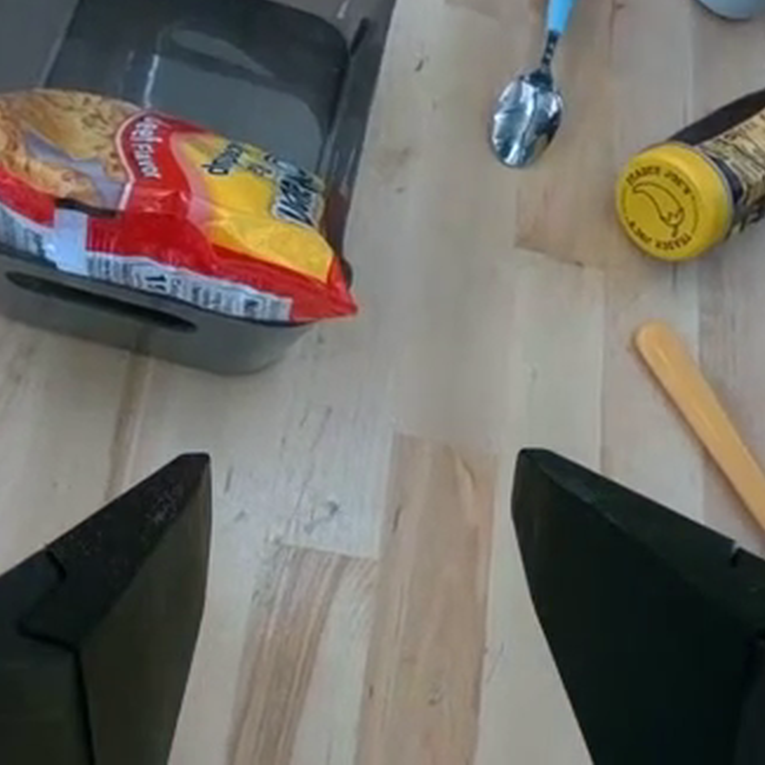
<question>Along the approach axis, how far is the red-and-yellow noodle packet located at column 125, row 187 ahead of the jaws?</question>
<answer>Close to 3.8 in.</answer>
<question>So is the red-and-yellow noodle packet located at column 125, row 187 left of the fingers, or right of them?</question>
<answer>Left, as far as I can tell.</answer>
